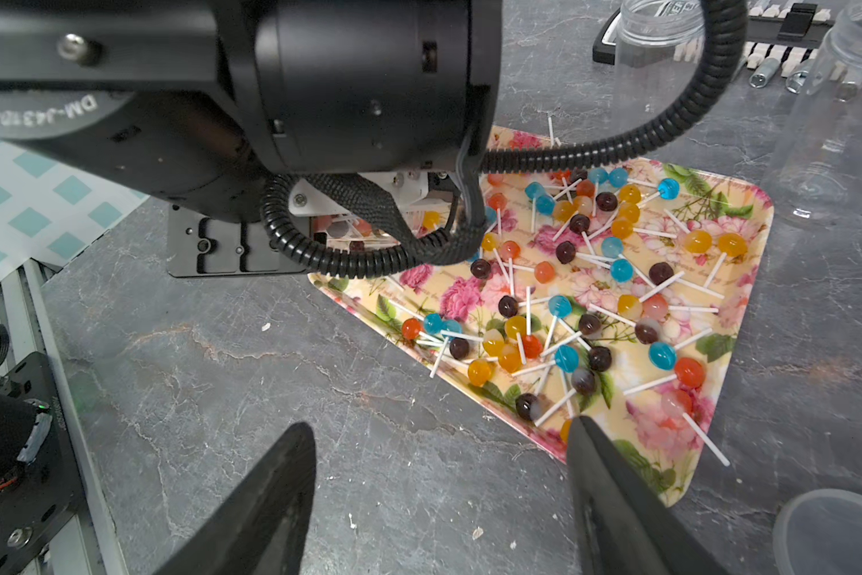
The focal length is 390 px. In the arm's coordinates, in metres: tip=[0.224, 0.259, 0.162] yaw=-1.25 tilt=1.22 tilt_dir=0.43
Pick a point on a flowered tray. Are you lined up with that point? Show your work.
Flowered tray: at (722, 205)
Spot straight below the gripper: (522, 537)
Error right in the image ≈ 0.169 m
Error up in the image ≈ 0.175 m
Image right, in the arm's axes = (cos(yaw), sin(yaw)) = (cos(-1.25), sin(-1.25)) = (0.315, -0.949)
Image up, in the arm's axes = (-sin(yaw), cos(yaw)) = (0.949, 0.315)
Move = error right × image right + error up × image up = 0.169 × (0.315, -0.949) + 0.175 × (0.949, 0.315) = (0.219, -0.105) m
Goal = tip + move = (0.224, 0.259) + (0.219, -0.105) = (0.443, 0.154) m
Distance to move = √(0.219² + (-0.105)²) = 0.243 m
Lined up (within 0.02 m)? 0.243 ≥ 0.02, so no
